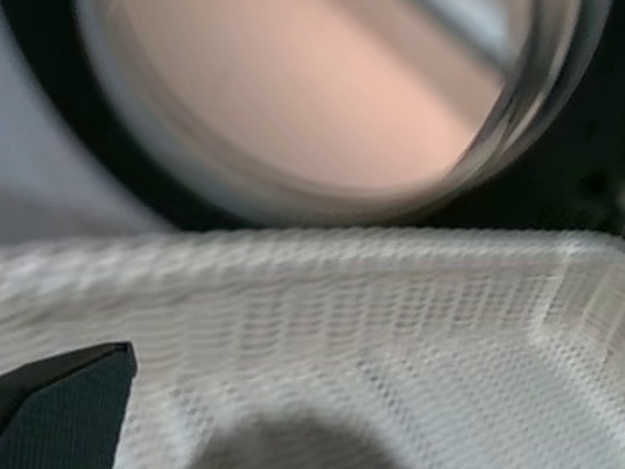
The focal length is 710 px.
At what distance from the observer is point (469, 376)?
396mm

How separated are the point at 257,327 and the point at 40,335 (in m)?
0.093

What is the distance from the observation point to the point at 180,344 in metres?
0.276

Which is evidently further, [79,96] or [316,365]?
[79,96]

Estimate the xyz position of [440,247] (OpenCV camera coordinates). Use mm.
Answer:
(65, 7, 357)

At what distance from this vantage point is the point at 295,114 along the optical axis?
0.428 m

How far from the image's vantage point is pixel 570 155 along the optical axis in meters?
0.433

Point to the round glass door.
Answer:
(320, 24)

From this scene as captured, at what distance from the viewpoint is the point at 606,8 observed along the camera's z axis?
14.98 inches

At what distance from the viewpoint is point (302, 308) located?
12.21 inches

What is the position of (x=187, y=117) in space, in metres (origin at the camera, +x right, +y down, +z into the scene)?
(-0.069, -0.065, 0.413)

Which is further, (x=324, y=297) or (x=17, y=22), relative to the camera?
(x=17, y=22)

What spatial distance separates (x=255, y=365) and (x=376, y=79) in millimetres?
197

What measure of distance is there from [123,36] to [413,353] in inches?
9.17

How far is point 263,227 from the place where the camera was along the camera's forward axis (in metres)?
0.447

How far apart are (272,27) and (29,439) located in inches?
14.34

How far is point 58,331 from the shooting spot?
237 millimetres
